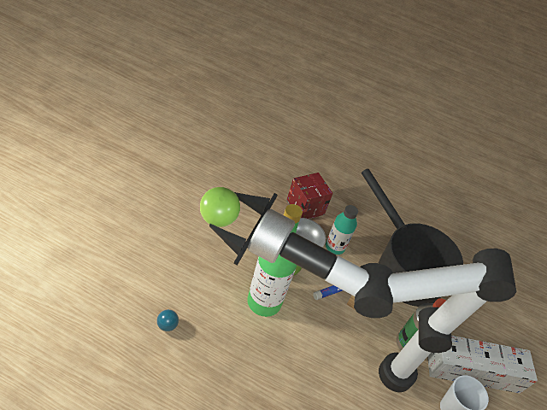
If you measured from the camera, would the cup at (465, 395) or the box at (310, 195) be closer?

The cup

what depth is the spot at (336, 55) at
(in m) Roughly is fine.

About 1.8 metres

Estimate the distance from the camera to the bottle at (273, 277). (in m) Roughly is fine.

About 1.0 metres

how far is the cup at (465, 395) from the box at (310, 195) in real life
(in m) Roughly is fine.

About 0.5 metres

